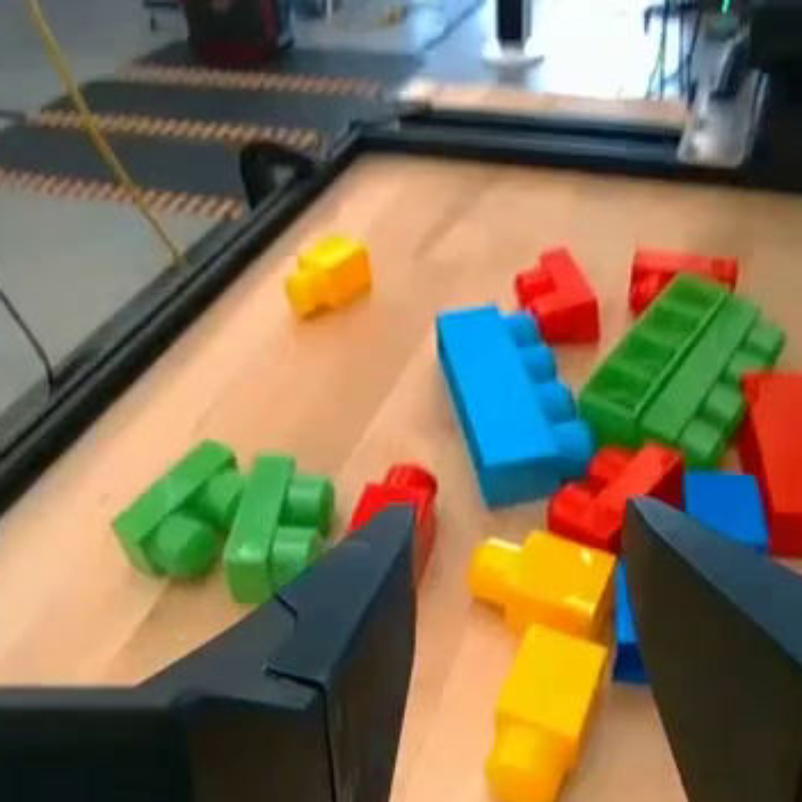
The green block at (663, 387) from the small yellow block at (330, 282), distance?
Around 235 millimeters, point to point.

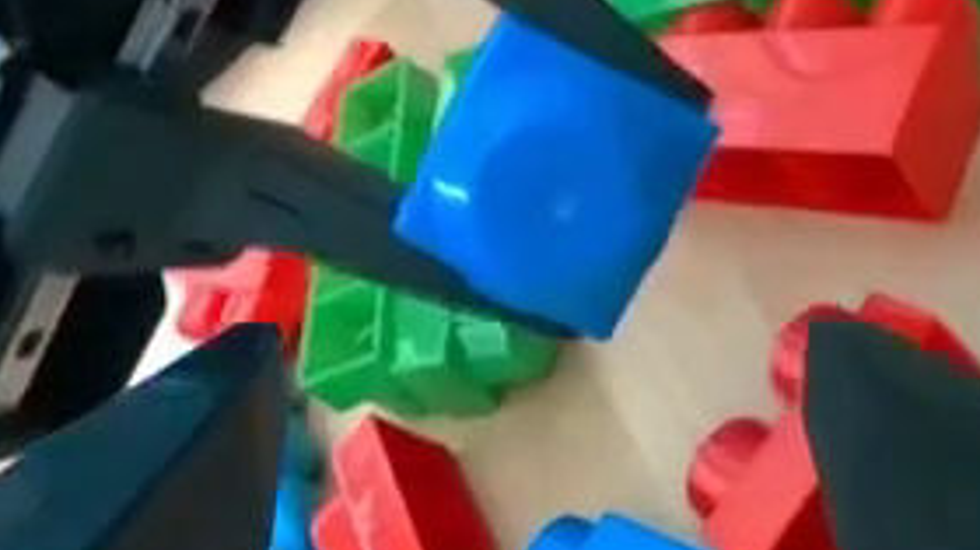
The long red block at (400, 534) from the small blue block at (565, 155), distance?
Around 192 millimeters, point to point.

